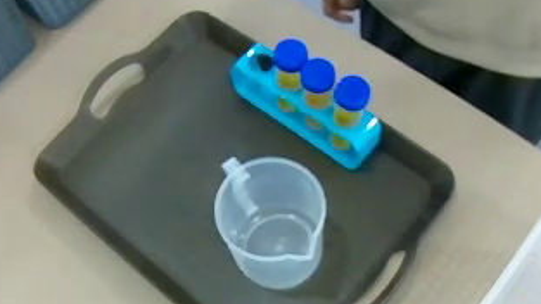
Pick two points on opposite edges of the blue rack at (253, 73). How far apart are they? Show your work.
Real span ≈ 17.4 cm
Opposite edges: (239, 60), (372, 150)
Span in the image = √((372 - 239)² + (150 - 60)²) = 161 px
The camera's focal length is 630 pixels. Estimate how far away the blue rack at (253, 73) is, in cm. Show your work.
Depth = focal length × real span / span in the image = 630 × 17.4 / 161 = 68.1 cm
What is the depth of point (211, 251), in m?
0.647
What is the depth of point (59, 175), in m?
0.703
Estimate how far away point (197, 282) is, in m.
0.636
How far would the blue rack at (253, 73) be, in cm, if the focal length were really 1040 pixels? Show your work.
Depth = focal length × real span / span in the image = 1040 × 17.4 / 161 = 112.4 cm
